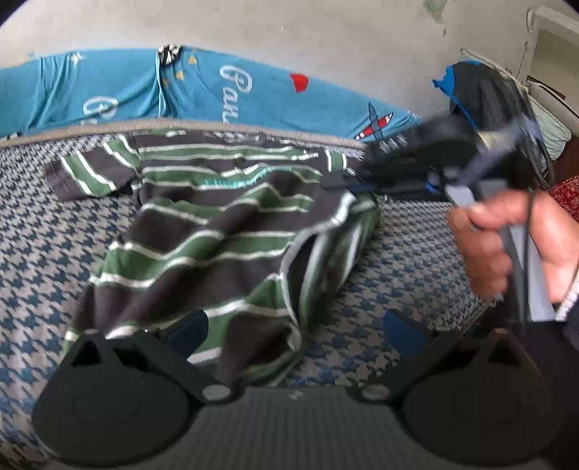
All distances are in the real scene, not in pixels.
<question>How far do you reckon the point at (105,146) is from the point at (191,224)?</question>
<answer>25.1 cm</answer>
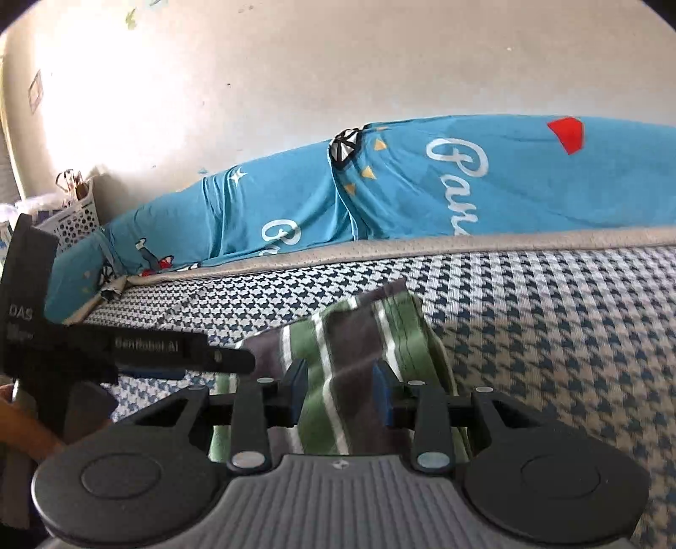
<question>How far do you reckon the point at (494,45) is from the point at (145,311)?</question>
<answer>75.8 cm</answer>
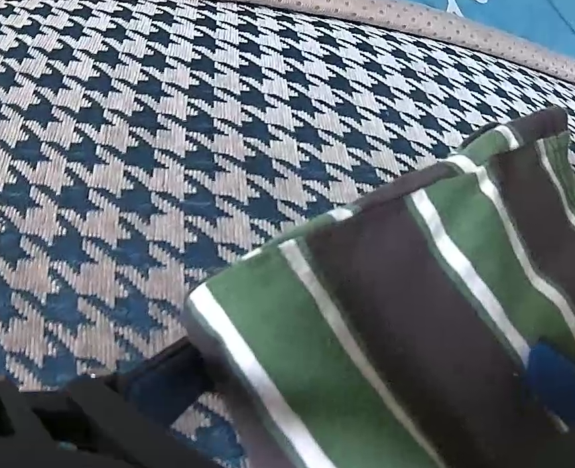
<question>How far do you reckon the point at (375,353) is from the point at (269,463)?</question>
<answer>4.2 cm</answer>
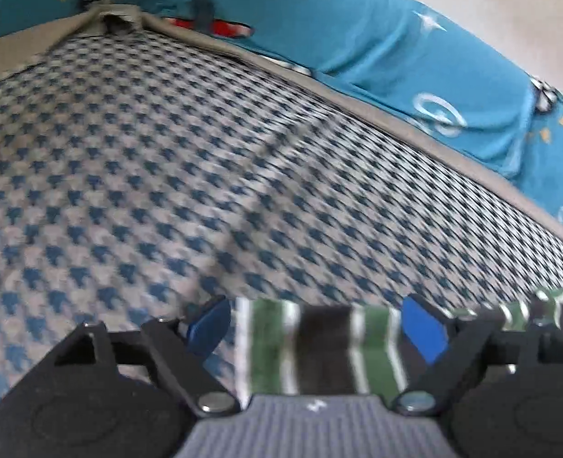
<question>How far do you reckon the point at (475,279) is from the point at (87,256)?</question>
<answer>32.7 cm</answer>
